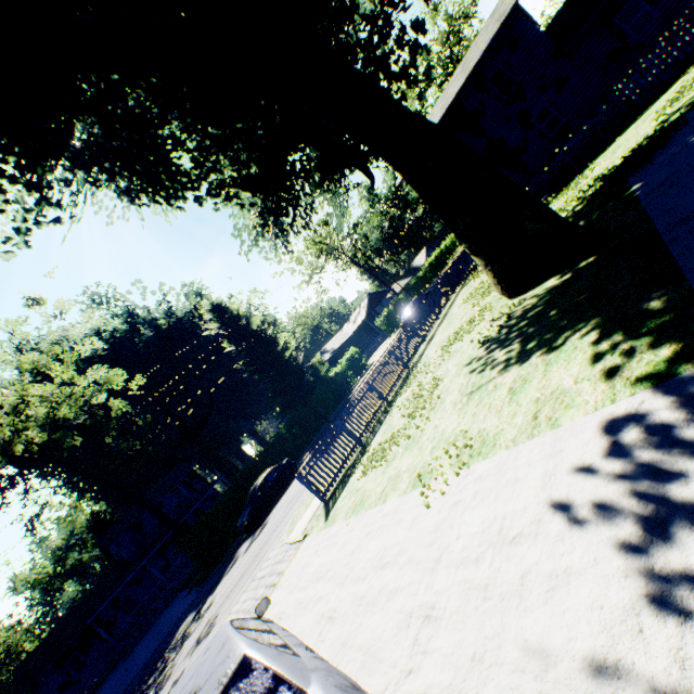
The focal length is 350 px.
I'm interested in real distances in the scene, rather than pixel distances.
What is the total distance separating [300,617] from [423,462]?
3.65 meters

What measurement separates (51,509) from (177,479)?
40113 millimetres

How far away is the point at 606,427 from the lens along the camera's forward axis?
11.9ft

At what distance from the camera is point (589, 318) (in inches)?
220

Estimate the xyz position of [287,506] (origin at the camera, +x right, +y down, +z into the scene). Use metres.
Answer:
(-2.79, 7.55, 16.38)

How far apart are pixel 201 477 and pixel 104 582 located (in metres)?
12.9

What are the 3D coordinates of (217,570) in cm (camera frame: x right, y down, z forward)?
(-746, 1290, 1998)

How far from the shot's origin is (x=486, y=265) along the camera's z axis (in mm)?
9984

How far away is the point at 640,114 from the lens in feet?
46.8

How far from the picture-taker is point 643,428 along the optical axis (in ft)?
10.6

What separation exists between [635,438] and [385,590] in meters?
3.68

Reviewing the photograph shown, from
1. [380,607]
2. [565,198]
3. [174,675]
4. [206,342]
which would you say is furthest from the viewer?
[206,342]

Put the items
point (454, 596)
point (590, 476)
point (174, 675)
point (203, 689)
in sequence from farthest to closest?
point (174, 675) > point (454, 596) > point (590, 476) > point (203, 689)

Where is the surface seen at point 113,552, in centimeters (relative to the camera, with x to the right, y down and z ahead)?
(-2736, 2406, 4062)

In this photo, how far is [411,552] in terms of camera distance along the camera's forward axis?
16.3 feet

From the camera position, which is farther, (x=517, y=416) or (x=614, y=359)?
(x=517, y=416)

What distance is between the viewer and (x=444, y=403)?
846 cm

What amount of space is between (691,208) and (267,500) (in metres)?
21.6

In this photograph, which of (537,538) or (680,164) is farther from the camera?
(680,164)

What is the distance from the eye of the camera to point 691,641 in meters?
1.96

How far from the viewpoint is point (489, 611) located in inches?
126

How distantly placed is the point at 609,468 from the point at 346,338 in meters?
51.4

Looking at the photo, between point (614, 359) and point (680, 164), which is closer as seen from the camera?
point (614, 359)
